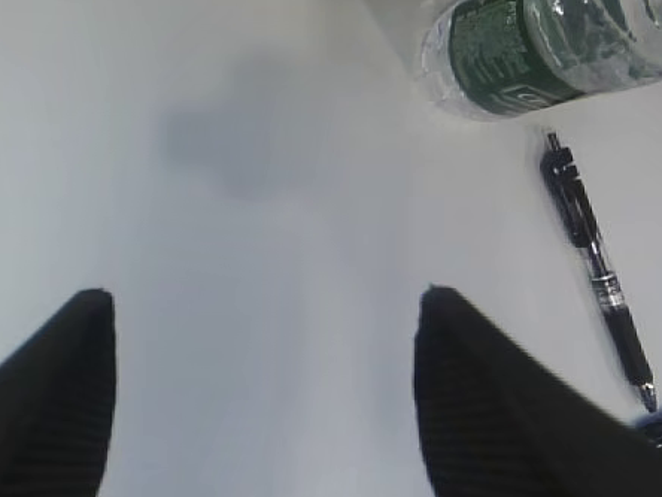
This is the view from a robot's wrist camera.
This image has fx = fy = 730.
Q: What lateral correction lines the TCP up with the bottle near (622, 8) (millimeters)? A rough figure will do.
A: The side-to-side move that centers the gripper on the bottle near (622, 8) is 122mm right.
Q: Determine how far the end effector tips are from the pen near (559, 169). [millimeters] A rough figure will do.
A: The pen near (559, 169) sits 289mm from the gripper's fingertips.
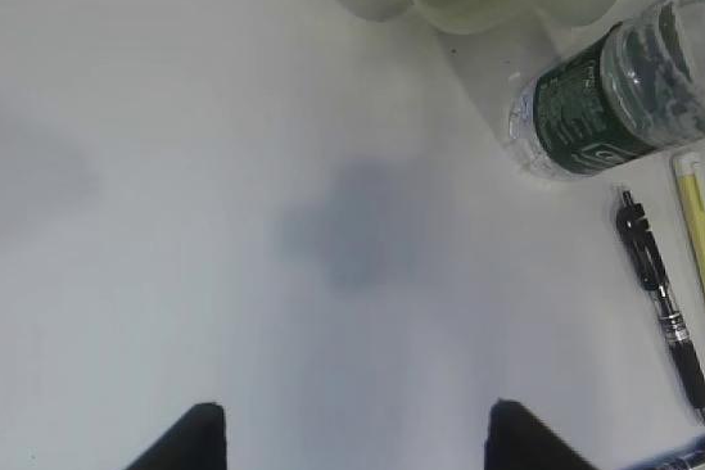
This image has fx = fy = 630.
Q: What lateral correction lines the TCP up with the bottle near (667, 81) (millimeters)? A rough figure will do.
A: The side-to-side move that centers the gripper on the bottle near (667, 81) is 118mm right.
Q: Determine how far the end effector tips are from the pen near (632, 225). [millimeters] A rough figure will do.
A: The pen near (632, 225) sits 288mm from the gripper's fingertips.
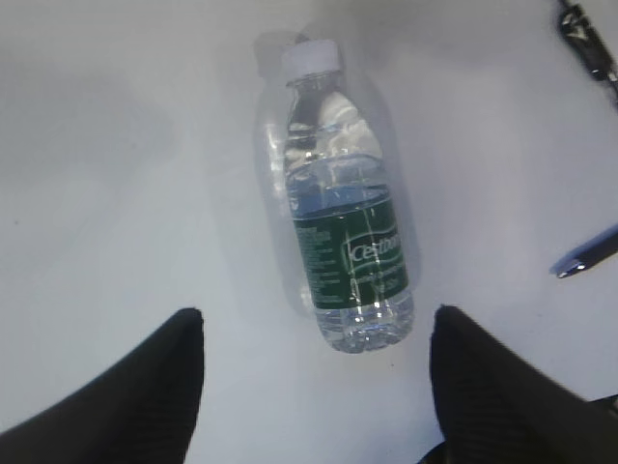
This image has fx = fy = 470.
Q: What lateral correction lines the TCP up with the bottle near (342, 210) (millimeters)? A rough figure will do.
A: The side-to-side move that centers the gripper on the bottle near (342, 210) is 15mm right.
Q: Determine how far the end effector tips are from the pen near (586, 258). [millimeters] A rough figure will do.
A: The pen near (586, 258) sits 269mm from the gripper's fingertips.
